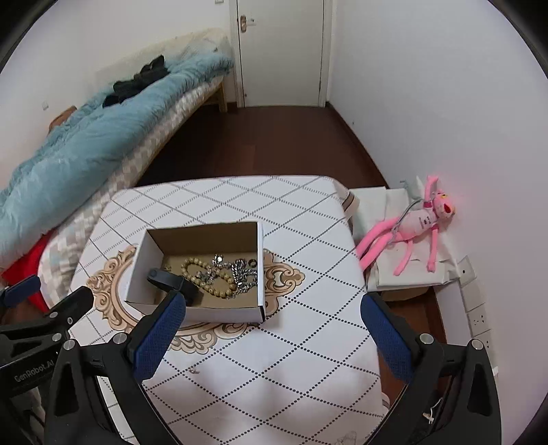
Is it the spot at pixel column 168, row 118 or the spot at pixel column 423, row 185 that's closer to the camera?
the spot at pixel column 423, row 185

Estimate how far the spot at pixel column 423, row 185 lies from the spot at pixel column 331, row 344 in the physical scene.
~0.757 m

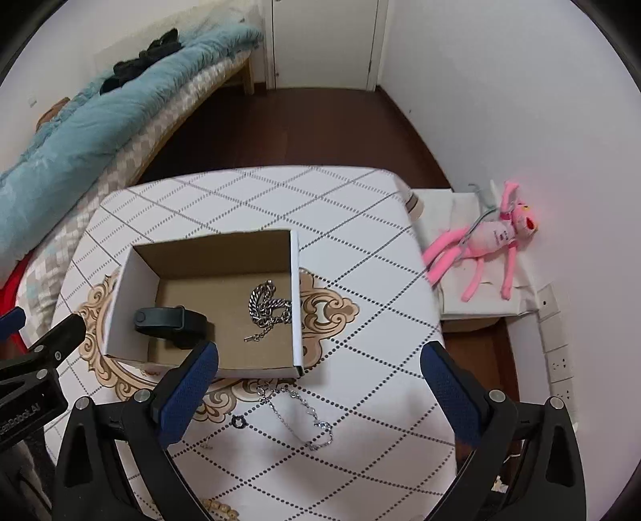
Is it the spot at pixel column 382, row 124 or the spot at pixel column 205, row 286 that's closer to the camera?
the spot at pixel column 205, row 286

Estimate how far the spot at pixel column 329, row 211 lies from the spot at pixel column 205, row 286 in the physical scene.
~0.181 m

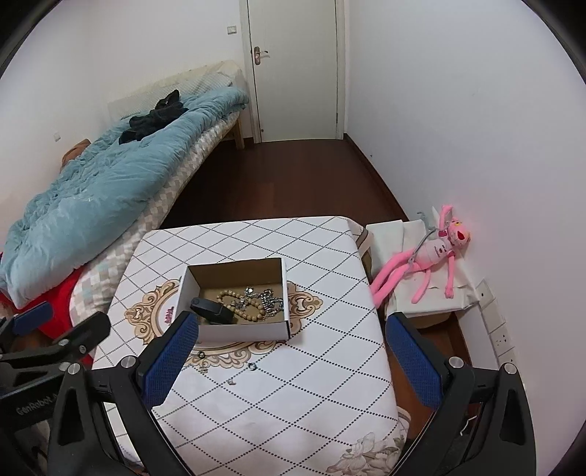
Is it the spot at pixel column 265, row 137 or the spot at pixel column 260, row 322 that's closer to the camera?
the spot at pixel column 260, row 322

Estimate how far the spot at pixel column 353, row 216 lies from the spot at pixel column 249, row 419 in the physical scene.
~1.182 m

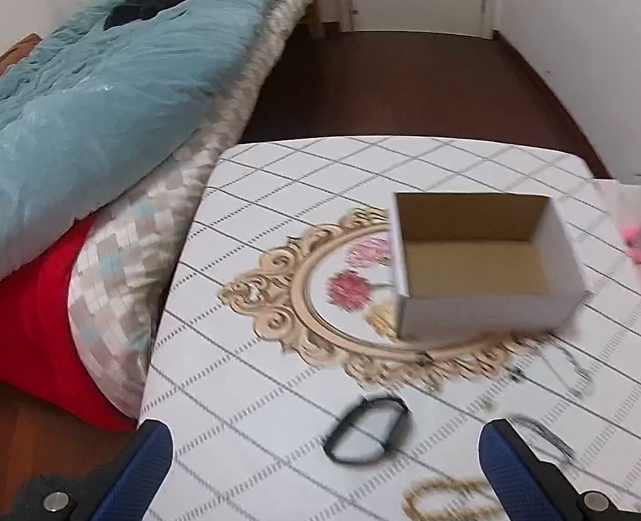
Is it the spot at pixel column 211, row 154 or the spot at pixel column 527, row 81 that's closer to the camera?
the spot at pixel column 211, row 154

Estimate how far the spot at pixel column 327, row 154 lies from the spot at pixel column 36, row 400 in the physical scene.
~1.006 m

